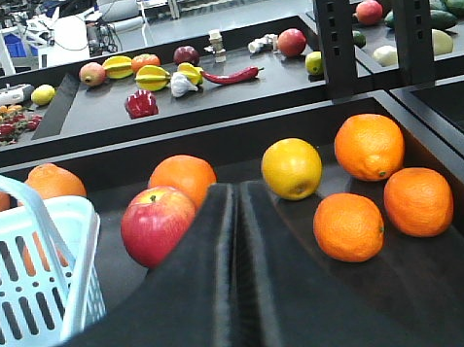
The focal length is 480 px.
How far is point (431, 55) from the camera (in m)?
0.801
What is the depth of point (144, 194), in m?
0.615
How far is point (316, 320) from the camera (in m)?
0.064
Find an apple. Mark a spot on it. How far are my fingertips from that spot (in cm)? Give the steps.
Where the fingertips would meet: pixel (234, 223), depth ≈ 12.0 cm
Apple: pixel (160, 215), depth ≈ 57.3 cm
Ahead = object depth − fingertip depth = 57.3 − 12.0 = 45.3 cm
Right of the fingertips ≈ -8.7 cm
Down from the fingertips ≈ 10.3 cm
Distance = √(ahead² + right² + down²) = √(45.3² + (-8.7)² + 10.3²) = 47.3 cm
